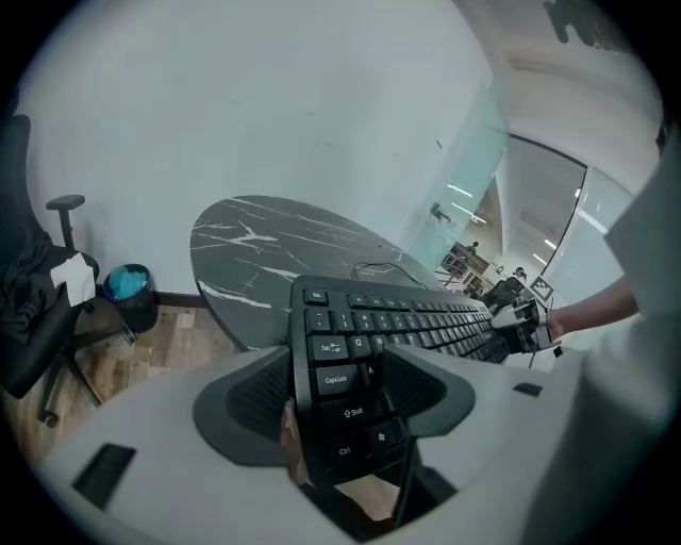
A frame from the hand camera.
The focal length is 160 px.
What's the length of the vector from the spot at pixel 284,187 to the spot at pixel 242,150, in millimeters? 224 mm
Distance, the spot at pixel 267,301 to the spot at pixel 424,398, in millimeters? 165 mm
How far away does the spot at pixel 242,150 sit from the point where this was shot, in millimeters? 458 mm
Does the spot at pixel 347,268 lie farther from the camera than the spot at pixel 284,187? no
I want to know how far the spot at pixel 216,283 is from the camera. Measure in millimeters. 152 mm
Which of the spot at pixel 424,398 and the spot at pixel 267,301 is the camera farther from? the spot at pixel 267,301
